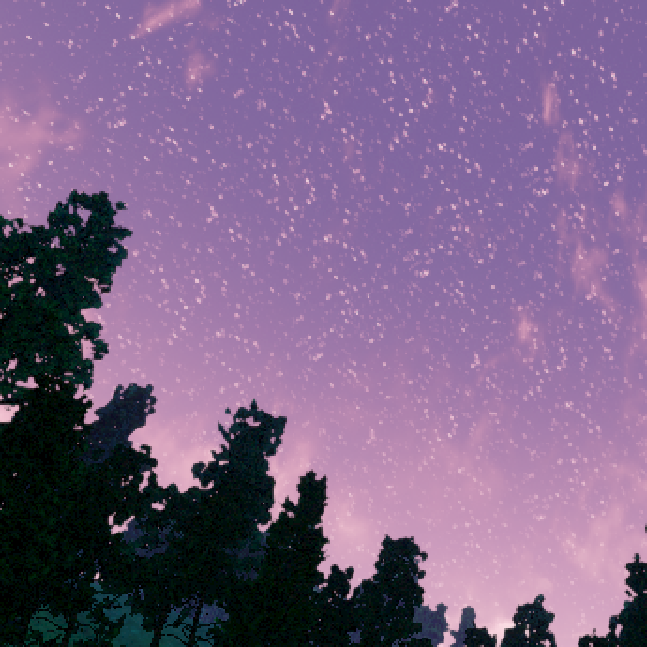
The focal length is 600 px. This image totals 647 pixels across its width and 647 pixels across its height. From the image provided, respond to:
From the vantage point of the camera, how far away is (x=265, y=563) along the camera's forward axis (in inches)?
2401

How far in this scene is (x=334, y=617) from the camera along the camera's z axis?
58.6m

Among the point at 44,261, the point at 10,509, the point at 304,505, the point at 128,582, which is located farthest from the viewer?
the point at 44,261

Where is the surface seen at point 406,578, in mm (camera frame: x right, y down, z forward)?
(8777, 27602, 61147)

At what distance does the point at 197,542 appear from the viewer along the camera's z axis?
2294 inches

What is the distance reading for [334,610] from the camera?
59144 mm

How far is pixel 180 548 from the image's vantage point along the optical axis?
59174 mm

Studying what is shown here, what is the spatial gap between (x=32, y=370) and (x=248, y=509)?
2494cm

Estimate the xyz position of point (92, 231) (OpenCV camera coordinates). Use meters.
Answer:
(-26.10, -9.91, 78.99)

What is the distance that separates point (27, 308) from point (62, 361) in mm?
12592

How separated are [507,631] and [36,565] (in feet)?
169

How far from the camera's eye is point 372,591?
204 feet

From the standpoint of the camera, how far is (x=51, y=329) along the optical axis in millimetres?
62609

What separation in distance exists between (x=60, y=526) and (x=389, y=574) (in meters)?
32.3

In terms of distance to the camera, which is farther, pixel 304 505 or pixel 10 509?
pixel 304 505

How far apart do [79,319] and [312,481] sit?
32.1m

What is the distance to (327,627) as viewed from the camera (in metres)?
56.8

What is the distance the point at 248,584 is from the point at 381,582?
50.0 ft

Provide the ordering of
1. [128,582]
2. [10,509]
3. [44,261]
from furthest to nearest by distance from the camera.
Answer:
[44,261], [128,582], [10,509]

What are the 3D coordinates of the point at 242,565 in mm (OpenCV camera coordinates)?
(-8536, 26043, 63576)

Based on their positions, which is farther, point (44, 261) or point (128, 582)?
point (44, 261)

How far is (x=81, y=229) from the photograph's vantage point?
8152 centimetres
